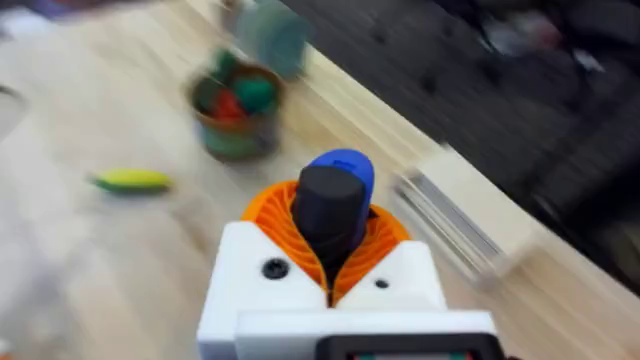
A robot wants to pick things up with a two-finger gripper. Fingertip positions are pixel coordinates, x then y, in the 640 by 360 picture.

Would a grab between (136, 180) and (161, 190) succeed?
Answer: No

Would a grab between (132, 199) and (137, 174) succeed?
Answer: Yes

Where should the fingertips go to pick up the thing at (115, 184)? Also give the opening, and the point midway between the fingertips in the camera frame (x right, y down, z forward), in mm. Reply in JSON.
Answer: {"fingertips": [[113, 206], [156, 169]], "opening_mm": 75, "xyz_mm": [-258, 18, 501]}

